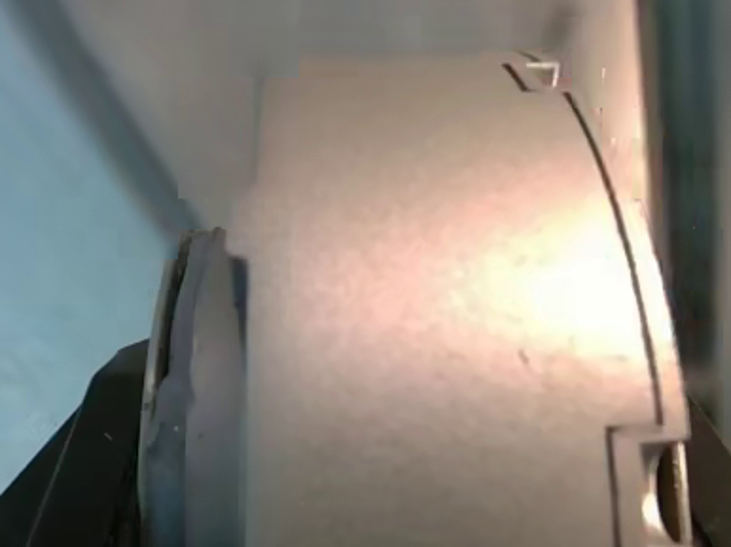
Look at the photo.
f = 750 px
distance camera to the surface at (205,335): 2.6 inches
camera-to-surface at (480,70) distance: 3.1 inches
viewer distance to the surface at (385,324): 2.5 inches
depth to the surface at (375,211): 2.7 inches
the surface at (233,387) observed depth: 2.6 inches
